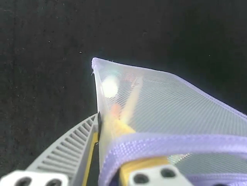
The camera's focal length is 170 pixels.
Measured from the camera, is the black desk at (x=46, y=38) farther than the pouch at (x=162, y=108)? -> yes
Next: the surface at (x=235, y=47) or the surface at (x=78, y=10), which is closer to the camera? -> the surface at (x=78, y=10)
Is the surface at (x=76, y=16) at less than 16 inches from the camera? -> yes
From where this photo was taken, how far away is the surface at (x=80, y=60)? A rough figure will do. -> ~10 inches
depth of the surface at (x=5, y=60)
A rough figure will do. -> ~9 inches
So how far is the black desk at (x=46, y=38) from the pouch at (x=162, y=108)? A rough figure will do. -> ~7 inches
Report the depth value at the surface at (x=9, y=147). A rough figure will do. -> ~10 inches
